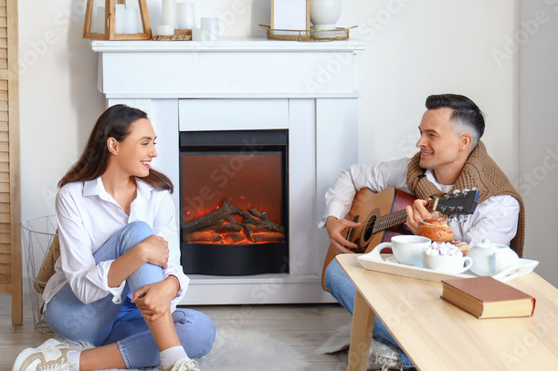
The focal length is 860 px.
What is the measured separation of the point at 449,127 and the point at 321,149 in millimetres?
818

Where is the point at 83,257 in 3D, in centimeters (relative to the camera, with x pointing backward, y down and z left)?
(-275, 23, 62)

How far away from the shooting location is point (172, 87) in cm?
350

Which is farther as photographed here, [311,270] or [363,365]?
[311,270]

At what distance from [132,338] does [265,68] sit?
1258 mm

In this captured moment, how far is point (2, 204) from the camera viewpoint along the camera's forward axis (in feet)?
11.1

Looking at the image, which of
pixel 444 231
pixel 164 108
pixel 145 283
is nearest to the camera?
pixel 444 231

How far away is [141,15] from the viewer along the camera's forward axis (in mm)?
3605

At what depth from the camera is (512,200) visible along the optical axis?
9.01 ft

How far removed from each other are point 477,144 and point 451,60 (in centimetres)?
111

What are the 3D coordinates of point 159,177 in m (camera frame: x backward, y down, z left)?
(-2.96, -0.03, 0.41)

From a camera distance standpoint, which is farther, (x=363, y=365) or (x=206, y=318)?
(x=206, y=318)

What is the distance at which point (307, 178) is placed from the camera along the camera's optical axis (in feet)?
11.8

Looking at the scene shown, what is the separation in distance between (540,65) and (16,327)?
2432 millimetres

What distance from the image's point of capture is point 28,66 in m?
3.79

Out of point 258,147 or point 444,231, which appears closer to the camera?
point 444,231

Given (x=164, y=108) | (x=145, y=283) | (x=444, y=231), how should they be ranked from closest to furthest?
1. (x=444, y=231)
2. (x=145, y=283)
3. (x=164, y=108)

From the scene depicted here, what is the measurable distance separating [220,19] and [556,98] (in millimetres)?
1481

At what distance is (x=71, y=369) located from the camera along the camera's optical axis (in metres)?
2.77

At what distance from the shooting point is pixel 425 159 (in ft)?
9.53

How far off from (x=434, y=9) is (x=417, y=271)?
206cm

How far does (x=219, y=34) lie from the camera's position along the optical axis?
382 cm

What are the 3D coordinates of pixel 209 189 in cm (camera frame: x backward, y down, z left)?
(-366, 2, 29)
